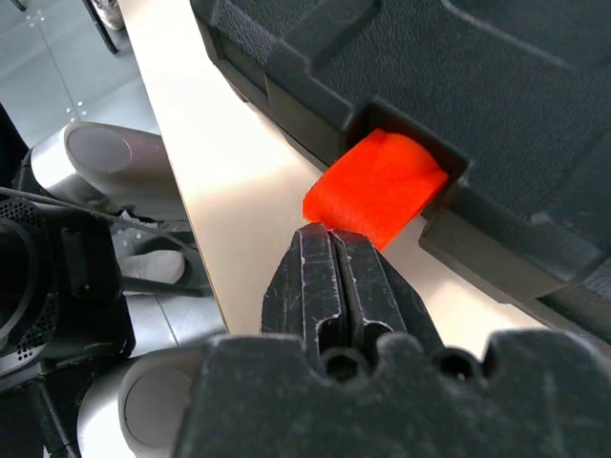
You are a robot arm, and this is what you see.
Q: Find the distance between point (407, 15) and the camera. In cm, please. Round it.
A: approx. 13 centimeters
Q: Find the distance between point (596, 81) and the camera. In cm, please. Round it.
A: approx. 11 centimeters
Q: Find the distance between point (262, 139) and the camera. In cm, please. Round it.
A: approx. 19 centimeters
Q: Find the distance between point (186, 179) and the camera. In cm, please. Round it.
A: approx. 19 centimeters
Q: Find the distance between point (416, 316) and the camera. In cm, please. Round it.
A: approx. 7 centimeters
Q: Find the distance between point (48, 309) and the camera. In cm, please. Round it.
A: approx. 25 centimeters
